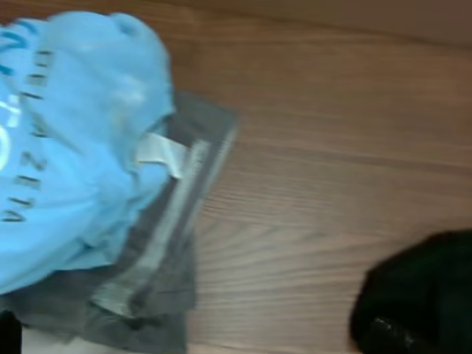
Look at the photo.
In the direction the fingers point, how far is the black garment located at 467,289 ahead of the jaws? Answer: around 0.235 m
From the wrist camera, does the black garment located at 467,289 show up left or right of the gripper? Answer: right
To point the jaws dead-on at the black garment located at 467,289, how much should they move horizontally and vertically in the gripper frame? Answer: right by 0.285 m and down by 0.183 m
